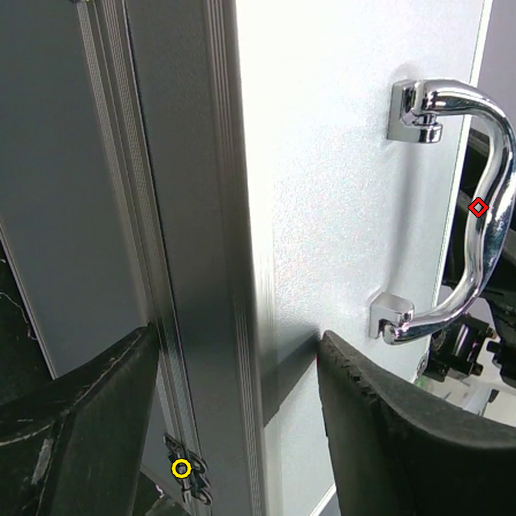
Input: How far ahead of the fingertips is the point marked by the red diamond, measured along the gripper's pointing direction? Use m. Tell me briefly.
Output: 0.039 meters.
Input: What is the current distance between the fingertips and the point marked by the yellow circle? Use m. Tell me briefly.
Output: 0.063 meters.
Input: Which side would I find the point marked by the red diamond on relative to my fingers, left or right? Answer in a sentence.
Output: It's right for the point marked by the red diamond.
